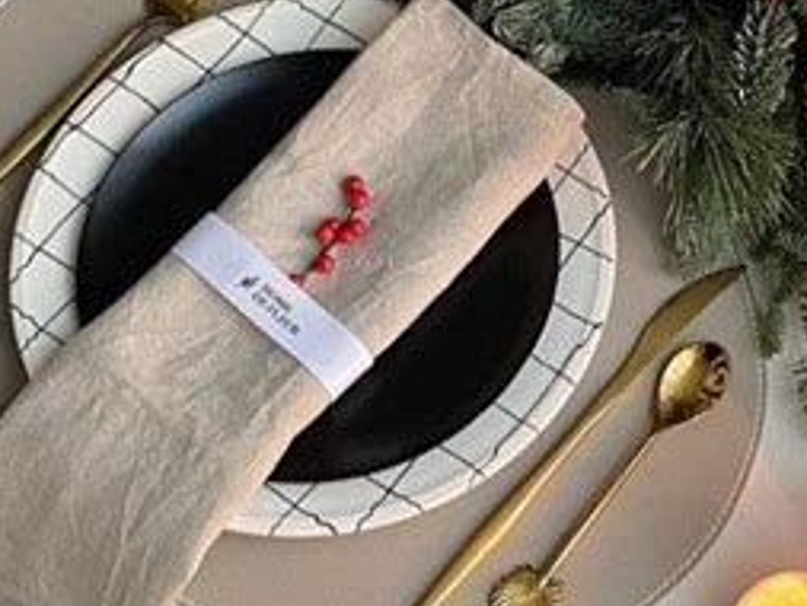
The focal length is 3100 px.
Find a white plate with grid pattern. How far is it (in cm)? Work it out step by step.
Position in the image: (279, 39)
Edges: (68, 122), (553, 409)
Size in the image = √((553 - 68)² + (409 - 122)²) = 564 px
Physical size ≈ 24.0 cm
Depth = focal length · physical size / size in the image = 3100 · 24.0 / 564 = 131.9 cm
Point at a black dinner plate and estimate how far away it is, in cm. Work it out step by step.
Position in the image: (409, 365)
Edges: (135, 135), (499, 390)
Size in the image = √((499 - 135)² + (390 - 135)²) = 444 px
Physical size ≈ 18.9 cm
Depth = focal length · physical size / size in the image = 3100 · 18.9 / 444 = 132.0 cm
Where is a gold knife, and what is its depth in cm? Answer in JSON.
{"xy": [572, 438], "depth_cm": 129.3}
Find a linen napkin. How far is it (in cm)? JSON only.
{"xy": [221, 387], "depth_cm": 126.0}
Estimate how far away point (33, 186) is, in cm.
133.0
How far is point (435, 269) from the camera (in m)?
1.301
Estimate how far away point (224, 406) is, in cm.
125.4
